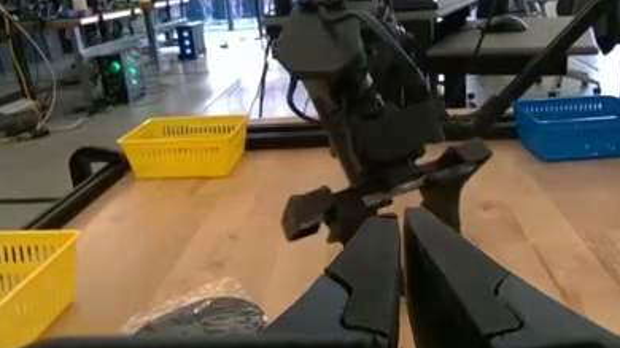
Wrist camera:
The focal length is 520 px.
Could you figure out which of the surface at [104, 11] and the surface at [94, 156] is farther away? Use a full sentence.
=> As for the surface at [104, 11] and the surface at [94, 156], the farther away is the surface at [104, 11].
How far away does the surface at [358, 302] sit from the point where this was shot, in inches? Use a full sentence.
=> The distance from the camera to the surface at [358, 302] is 2.7 inches.
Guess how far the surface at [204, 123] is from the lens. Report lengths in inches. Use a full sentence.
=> The distance between the lens and the surface at [204, 123] is 29.6 inches.
